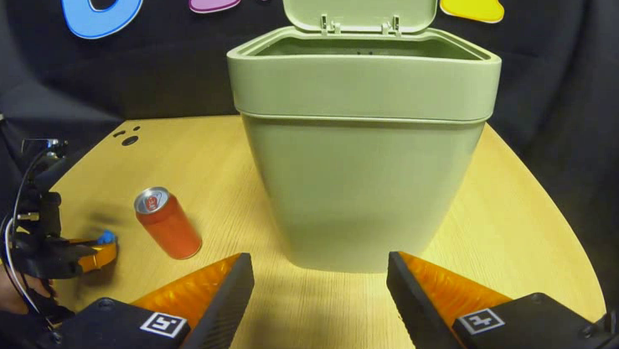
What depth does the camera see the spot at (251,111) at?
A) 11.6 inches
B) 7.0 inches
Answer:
B)
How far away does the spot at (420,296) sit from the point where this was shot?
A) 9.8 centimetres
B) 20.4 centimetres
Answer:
A)
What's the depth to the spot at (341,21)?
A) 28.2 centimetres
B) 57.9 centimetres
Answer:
A)
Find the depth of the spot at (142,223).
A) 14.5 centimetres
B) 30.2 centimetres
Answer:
B)
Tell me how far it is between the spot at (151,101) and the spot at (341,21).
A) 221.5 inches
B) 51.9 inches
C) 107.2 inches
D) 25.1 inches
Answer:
D)
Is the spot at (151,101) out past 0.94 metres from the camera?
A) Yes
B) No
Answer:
B)
